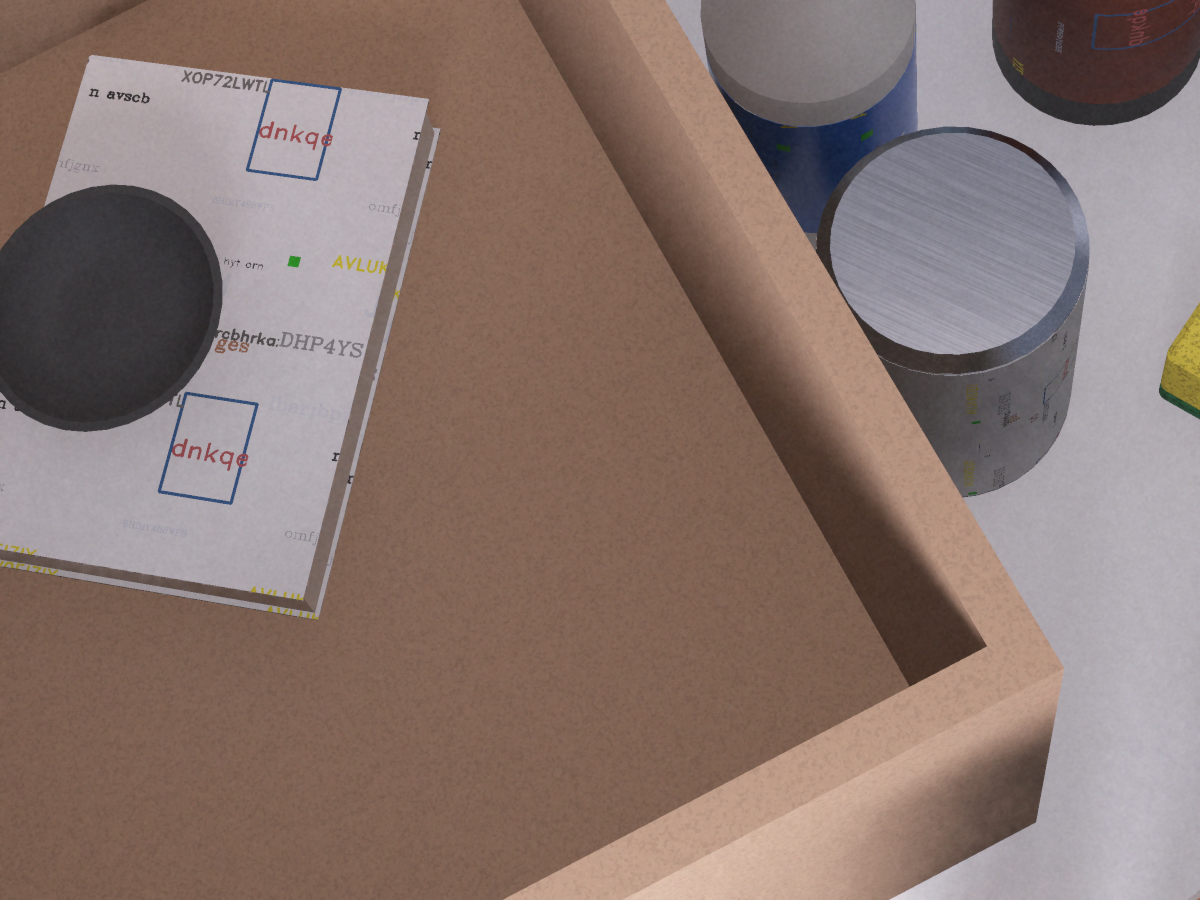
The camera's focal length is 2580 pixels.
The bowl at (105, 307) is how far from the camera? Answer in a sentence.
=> The bowl at (105, 307) lies at roughly 812 millimeters from the camera.
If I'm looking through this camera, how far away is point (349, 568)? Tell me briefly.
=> The distance from the camera to point (349, 568) is 801 millimeters.
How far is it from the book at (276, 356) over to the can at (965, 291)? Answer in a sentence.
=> The direct distance between the book at (276, 356) and the can at (965, 291) works out to 229 millimeters.
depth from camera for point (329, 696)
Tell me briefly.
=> In camera coordinates, point (329, 696) has a depth of 788 millimeters.
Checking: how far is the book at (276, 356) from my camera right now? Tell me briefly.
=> The book at (276, 356) sits 805 millimeters from the camera.
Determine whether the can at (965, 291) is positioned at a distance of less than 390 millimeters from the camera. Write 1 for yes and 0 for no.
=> 0
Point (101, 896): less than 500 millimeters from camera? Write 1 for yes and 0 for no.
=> 0
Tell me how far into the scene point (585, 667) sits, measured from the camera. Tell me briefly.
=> Looking through the camera, point (585, 667) is about 781 millimeters away.
